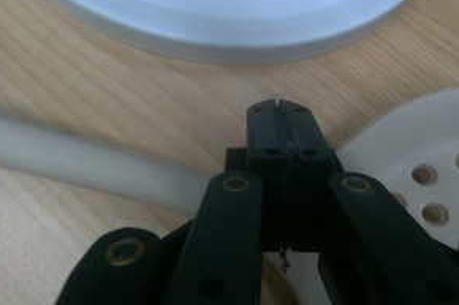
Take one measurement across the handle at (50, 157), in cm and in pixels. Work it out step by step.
True size ≈ 1.4 cm
Edge pixels: (46, 175), (58, 131)
Apparent size = √((58 - 46)² + (175 - 131)²) = 46 px
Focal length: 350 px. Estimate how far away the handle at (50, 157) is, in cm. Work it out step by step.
Distance = focal length × true size / apparent size = 350 × 1.4 / 46 = 10.7 cm
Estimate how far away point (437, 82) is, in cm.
13.9
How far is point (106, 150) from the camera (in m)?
0.11
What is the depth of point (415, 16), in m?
0.15
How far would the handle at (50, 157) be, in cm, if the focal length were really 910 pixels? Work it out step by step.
Distance = focal length × true size / apparent size = 910 × 1.4 / 46 = 27.7 cm
